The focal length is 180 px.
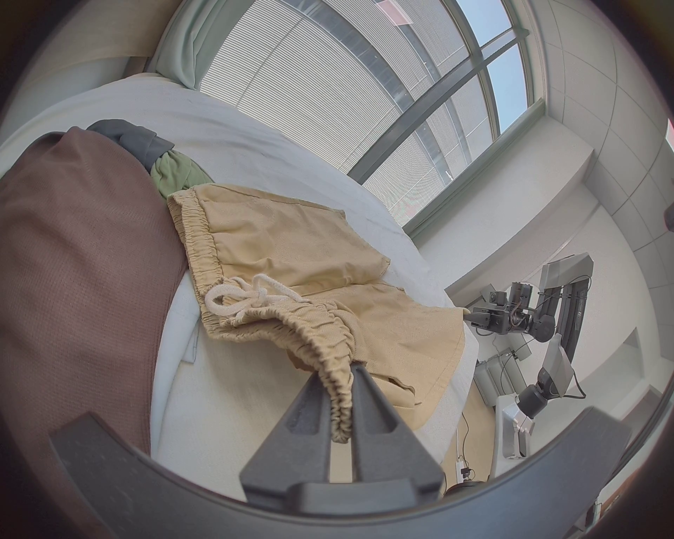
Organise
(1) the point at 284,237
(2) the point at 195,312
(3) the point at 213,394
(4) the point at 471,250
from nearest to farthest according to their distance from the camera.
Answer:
(3) the point at 213,394, (2) the point at 195,312, (1) the point at 284,237, (4) the point at 471,250

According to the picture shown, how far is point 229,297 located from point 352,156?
1.537 metres

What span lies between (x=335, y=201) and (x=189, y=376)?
2.057 ft

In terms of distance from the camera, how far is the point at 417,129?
47.48 inches

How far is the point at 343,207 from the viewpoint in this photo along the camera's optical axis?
2.132 feet

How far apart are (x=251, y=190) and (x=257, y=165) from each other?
7.38 inches

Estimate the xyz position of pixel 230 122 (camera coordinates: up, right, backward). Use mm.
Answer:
(526, -376, -475)

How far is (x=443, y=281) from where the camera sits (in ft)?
6.233

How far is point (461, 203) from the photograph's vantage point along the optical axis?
1795 millimetres

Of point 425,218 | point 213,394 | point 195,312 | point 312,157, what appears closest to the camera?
point 213,394

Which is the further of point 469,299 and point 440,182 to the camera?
point 469,299

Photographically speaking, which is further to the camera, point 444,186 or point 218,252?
point 444,186

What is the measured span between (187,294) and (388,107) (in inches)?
64.64

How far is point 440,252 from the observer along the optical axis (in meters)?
1.958

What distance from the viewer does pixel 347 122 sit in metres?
1.074

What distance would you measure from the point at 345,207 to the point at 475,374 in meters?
2.523

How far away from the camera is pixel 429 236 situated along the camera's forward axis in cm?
205.9

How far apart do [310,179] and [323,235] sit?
341 millimetres

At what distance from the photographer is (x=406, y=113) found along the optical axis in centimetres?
111.2

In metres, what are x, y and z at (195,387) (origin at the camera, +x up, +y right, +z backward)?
(-0.095, -0.114, -0.107)

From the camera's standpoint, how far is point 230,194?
230 mm

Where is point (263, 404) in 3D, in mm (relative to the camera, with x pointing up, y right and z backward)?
(-121, -66, -135)

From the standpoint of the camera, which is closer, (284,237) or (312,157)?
(284,237)
